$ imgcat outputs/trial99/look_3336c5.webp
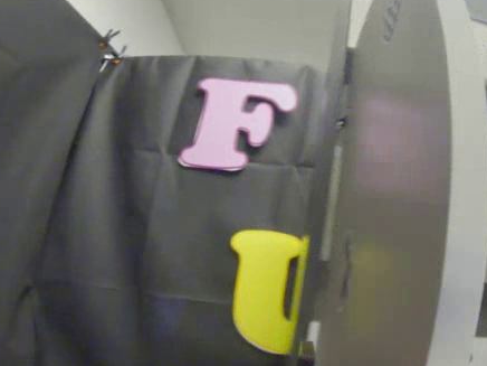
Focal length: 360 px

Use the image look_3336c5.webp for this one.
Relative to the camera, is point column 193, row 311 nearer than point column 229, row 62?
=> Yes.
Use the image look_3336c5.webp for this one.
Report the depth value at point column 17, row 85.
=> 749 mm.
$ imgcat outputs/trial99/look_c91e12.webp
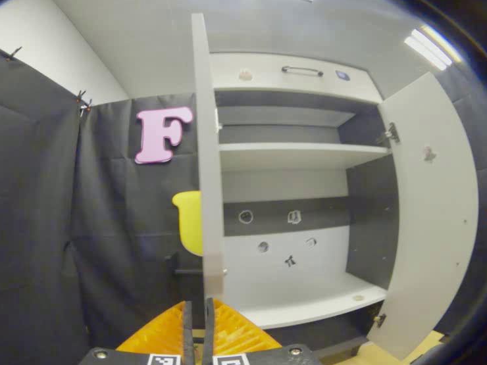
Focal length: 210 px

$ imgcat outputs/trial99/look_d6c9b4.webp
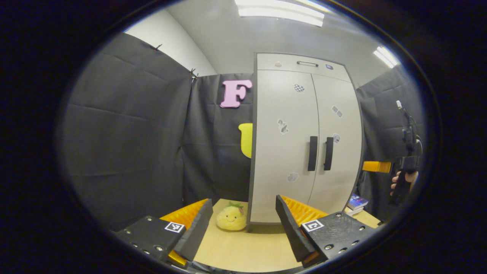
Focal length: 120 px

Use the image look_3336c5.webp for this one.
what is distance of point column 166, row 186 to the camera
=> 902 mm.
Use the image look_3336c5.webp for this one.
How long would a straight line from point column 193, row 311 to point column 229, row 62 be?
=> 831 mm.
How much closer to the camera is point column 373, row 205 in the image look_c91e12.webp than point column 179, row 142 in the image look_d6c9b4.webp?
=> 370 mm.
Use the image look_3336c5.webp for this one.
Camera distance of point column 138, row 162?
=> 936 mm.
